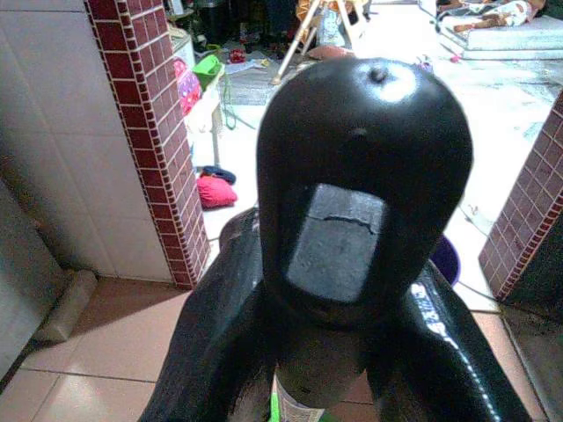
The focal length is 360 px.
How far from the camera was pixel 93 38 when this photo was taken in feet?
2.054

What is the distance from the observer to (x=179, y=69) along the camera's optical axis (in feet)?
3.363

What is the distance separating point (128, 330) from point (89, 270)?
0.815 ft

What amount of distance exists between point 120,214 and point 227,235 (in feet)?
2.975

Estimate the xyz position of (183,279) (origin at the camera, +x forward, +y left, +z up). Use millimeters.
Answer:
(1018, 279, -200)

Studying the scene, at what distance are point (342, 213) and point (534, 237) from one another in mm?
982

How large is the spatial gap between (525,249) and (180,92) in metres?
0.974

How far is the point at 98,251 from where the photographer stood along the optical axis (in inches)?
39.50

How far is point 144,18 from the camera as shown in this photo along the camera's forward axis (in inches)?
25.70

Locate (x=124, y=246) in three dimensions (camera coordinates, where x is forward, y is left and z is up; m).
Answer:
(0.975, 0.427, -0.103)

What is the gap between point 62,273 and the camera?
0.952m

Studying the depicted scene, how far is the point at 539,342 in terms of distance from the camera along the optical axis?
0.899 meters

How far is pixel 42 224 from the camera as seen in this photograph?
0.962 m

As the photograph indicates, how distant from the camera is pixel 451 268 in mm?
753

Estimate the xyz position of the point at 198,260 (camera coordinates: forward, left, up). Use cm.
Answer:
(103.2, 24.0, -15.0)

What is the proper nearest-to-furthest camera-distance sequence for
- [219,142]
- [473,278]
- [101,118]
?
1. [101,118]
2. [473,278]
3. [219,142]

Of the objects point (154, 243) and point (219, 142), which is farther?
point (219, 142)

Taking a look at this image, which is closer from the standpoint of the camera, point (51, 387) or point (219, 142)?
point (51, 387)

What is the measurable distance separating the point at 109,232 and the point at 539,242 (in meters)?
1.063

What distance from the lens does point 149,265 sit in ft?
3.309

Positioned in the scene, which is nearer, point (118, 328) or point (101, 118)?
point (101, 118)

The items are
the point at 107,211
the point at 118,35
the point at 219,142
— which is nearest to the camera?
the point at 118,35

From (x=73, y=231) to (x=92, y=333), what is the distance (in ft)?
0.898
